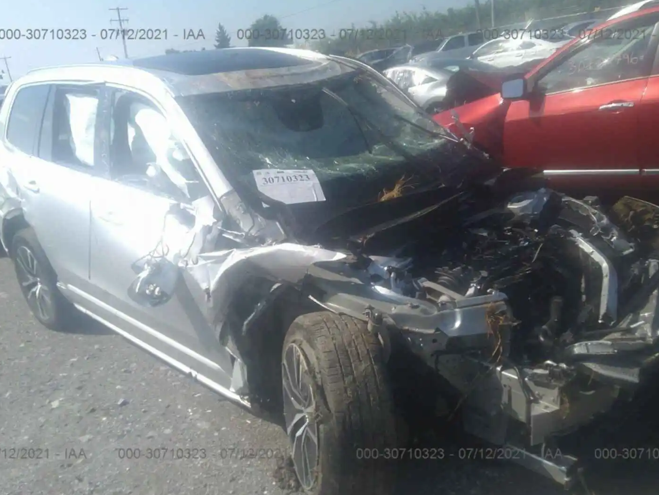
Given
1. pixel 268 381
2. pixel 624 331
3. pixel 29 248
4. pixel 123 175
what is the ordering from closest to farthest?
pixel 624 331 < pixel 268 381 < pixel 123 175 < pixel 29 248

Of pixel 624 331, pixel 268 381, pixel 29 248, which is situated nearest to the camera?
pixel 624 331

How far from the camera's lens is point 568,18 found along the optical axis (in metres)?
25.7

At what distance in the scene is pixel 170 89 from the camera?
11.9 ft

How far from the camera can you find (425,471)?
10.1 ft

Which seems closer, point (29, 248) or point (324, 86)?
point (324, 86)

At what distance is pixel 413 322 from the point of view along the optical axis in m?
2.50

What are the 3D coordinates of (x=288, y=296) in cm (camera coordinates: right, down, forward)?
(-18, 22, 311)

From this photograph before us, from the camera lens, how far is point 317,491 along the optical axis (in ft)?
9.13

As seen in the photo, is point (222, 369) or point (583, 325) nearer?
point (583, 325)

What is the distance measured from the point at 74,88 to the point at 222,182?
1859 millimetres

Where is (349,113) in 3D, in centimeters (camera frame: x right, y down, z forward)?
(12, -77, 404)

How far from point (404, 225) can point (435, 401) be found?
2.73 feet

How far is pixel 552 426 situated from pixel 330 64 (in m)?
2.81

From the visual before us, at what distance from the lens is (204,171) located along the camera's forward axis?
10.7 ft

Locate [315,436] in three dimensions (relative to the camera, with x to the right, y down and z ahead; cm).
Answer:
(-6, 76, 276)

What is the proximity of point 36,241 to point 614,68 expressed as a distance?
465cm

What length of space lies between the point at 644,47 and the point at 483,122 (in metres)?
1.41

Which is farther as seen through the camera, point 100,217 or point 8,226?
point 8,226

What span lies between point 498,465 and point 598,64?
13.0 feet

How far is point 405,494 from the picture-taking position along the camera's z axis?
2952mm

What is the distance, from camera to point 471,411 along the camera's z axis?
274 cm

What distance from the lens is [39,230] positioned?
471 centimetres
